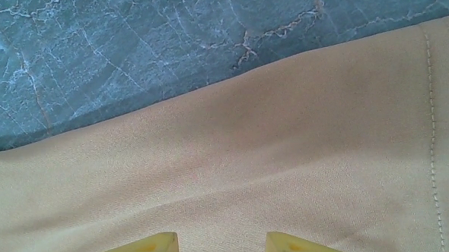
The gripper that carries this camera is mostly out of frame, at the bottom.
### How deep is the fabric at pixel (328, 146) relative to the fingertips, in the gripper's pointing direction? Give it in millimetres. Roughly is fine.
42

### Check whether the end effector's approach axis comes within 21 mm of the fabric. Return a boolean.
false

